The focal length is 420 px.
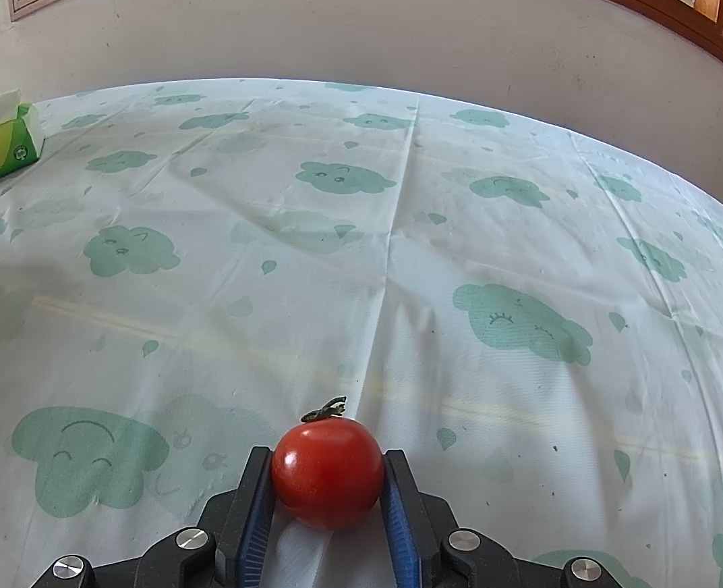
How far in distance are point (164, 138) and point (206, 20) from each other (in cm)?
49.1

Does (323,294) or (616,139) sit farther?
(616,139)

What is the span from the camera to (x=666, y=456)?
5.23 inches

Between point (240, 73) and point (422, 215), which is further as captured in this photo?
point (240, 73)

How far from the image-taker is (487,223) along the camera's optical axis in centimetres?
24.3

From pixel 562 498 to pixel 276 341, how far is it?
122 millimetres

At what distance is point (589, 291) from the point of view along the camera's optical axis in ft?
0.677

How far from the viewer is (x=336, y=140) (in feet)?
1.052

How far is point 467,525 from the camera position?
11.1 cm

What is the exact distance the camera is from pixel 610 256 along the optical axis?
0.240 m

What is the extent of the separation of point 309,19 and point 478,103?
32.0 centimetres

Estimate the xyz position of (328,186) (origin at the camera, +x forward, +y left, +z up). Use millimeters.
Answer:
(258, 20, 68)

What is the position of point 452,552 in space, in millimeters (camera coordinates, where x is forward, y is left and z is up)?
(69, -19, -50)

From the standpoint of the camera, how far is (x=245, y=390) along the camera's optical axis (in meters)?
0.141

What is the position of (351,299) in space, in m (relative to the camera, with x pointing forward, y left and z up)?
(0.180, 0.004, -0.002)

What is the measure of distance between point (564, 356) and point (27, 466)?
22.3 cm

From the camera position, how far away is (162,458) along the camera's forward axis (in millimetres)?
117

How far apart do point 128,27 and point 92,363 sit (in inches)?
33.37

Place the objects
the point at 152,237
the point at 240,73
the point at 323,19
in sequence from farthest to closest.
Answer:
the point at 240,73, the point at 323,19, the point at 152,237

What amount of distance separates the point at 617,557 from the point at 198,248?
0.753 ft

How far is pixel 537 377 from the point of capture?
0.516ft

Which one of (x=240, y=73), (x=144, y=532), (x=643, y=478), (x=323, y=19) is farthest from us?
(x=240, y=73)
